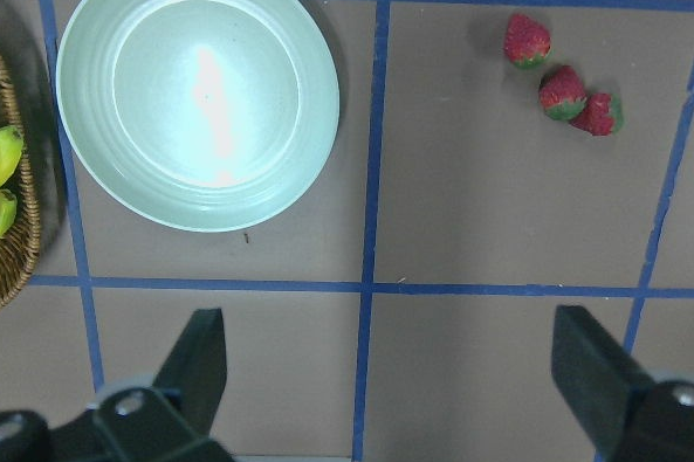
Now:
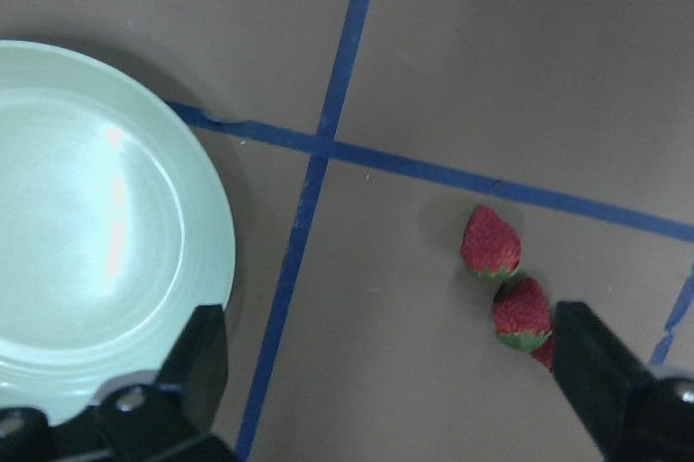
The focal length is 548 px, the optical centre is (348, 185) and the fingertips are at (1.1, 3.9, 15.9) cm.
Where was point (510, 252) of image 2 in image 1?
[541, 39]
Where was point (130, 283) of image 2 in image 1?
[267, 124]
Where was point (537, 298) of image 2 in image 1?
[571, 75]
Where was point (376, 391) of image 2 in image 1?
[460, 179]
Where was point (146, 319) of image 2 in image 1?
[284, 150]
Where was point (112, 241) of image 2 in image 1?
[250, 95]
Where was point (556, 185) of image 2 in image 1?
out of view
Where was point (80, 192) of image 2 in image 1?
[221, 62]
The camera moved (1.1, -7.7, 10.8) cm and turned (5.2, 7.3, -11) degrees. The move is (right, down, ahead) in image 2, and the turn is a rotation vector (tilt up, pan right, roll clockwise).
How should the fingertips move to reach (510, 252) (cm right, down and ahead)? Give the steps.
In image 1: (541, 39)
Lens distortion: small
Corrected for the turn = (541, 39) rotated by (-5.2, -7.3, 11) degrees = (481, 126)
Disparity in y = 126 − 252 = -126 px
Pixels from centre = 126 − 185 = -59 px
Depth = (focal length × move down − pixels from centre × move ahead) / disparity = (548 × (-7.7) − (-59) × 10.8) / (-126) = (-4219.6 − (-637.2)) / (-126) = -3582.4 / (-126) = 28.4 cm
Right of the camera = (x − centre x) × depth / focal length = (510 − 348) × 28.4 / 548 = 8.4 cm
Down from the camera = (y − centre y) × depth / focal length = (252 − 185) × 28.4 / 548 = 3.5 cm
From the fingertips = (right, down, depth) − fingertips = (8.4, 3.5, 28.4) − (1.1, 3.9, 15.9) = (7.3, -0.4, 12.5) cm
Between the fingers? no
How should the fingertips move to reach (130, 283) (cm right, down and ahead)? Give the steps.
In image 1: (267, 124)
Lens distortion: small
Corrected for the turn = (267, 124) rotated by (-5.2, -7.3, 11) degrees = (204, 151)
Disparity in y = 151 − 283 = -132 px
Pixels from centre = 151 − 185 = -34 px
Depth = (focal length × move down − pixels from centre × move ahead) / disparity = (548 × (-7.7) − (-34) × 10.8) / (-132) = (-4219.6 − (-367.2)) / (-132) = -3852.4 / (-132) = 29.2 cm
Right of the camera = (x − centre x) × depth / focal length = (130 − 348) × 29.2 / 548 = -11.6 cm
Down from the camera = (y − centre y) × depth / focal length = (283 − 185) × 29.2 / 548 = 5.2 cm
From the fingertips = (right, down, depth) − fingertips = (-11.6, 5.2, 29.2) − (1.1, 3.9, 15.9) = (-12.7, 1.3, 13.3) cm
Between the fingers? no
